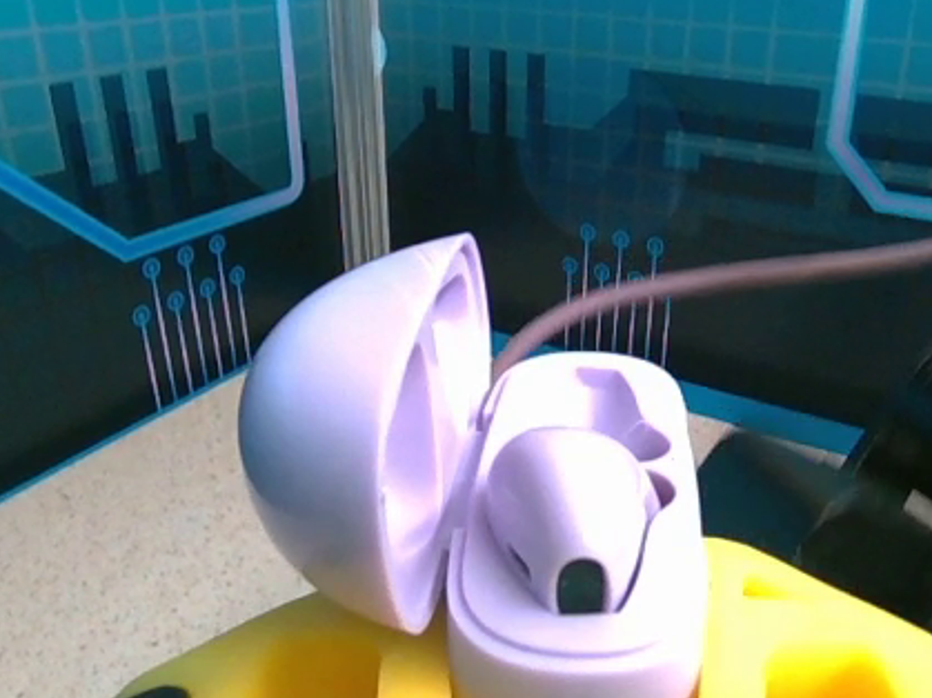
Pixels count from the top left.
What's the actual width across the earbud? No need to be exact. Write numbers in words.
Thirteen millimetres
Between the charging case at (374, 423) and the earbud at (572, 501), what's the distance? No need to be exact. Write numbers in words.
Fifteen millimetres
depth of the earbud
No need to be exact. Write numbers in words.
Sixty-one millimetres
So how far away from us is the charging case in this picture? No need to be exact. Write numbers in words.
Fifty-nine millimetres
